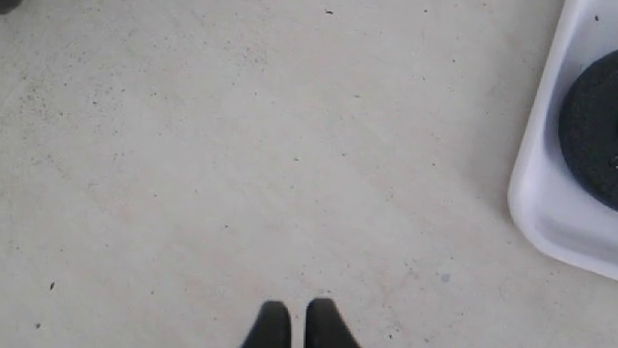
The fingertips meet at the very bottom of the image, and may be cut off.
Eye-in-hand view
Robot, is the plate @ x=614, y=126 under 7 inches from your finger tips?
Nope.
